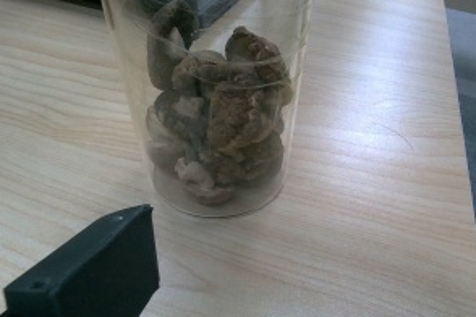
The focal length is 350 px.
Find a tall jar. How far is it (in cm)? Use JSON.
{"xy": [211, 52], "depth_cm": 10.2}
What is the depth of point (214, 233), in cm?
14.3
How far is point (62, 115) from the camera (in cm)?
18.2
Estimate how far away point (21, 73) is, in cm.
20.4
